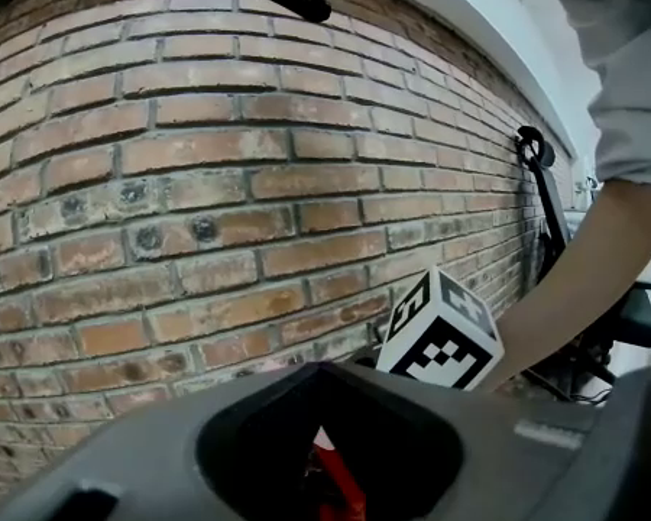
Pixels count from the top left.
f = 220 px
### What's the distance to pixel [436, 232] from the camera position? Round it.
approximately 48 centimetres

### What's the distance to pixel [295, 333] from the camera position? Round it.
approximately 35 centimetres

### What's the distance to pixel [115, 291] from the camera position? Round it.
approximately 22 centimetres

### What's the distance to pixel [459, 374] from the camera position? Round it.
approximately 13 centimetres

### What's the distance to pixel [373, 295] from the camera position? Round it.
approximately 42 centimetres

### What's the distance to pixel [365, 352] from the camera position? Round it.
approximately 24 centimetres

